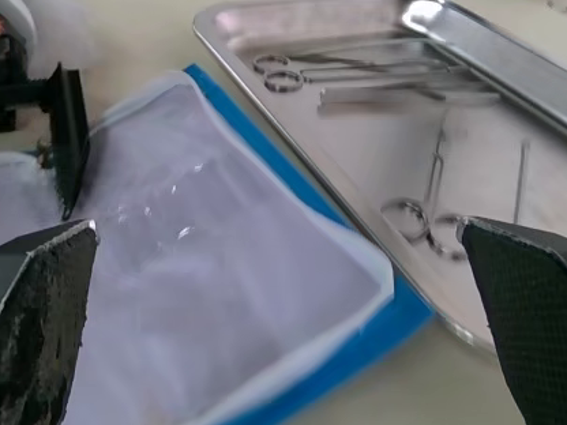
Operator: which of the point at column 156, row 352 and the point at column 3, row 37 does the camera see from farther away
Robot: point at column 3, row 37
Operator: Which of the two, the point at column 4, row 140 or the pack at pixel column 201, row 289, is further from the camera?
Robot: point at column 4, row 140
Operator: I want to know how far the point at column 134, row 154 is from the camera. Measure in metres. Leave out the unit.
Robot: 0.23
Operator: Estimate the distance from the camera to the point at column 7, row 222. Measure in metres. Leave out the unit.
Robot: 0.20
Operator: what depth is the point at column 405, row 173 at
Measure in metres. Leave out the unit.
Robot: 0.27
